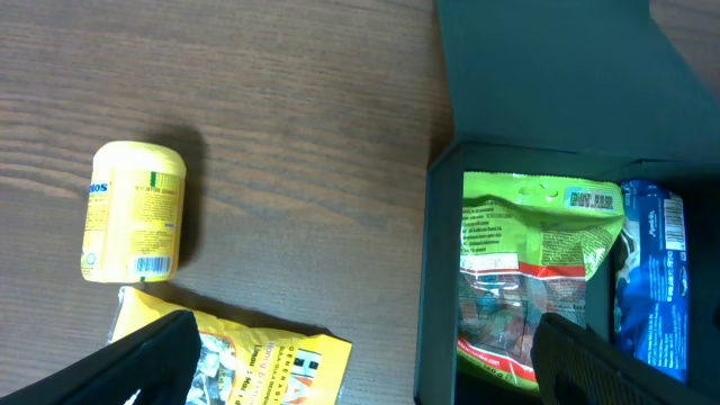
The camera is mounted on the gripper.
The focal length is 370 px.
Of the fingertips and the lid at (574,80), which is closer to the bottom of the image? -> The fingertips.
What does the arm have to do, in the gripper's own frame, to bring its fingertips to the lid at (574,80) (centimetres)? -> 15.4 centimetres right, then 3.6 centimetres up, then 20.6 centimetres forward.
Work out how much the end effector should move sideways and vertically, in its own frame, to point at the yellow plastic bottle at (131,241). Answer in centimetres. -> 14.8 centimetres left, then 5.1 centimetres down.
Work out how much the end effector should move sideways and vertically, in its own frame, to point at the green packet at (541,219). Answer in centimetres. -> 12.9 centimetres right, then 5.4 centimetres down.
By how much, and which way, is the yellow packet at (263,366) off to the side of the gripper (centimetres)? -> 6.8 centimetres left.
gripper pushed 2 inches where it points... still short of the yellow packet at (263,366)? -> Yes.
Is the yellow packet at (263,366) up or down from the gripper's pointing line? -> Down.
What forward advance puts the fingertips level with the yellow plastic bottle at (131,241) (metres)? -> About 0.126 metres.
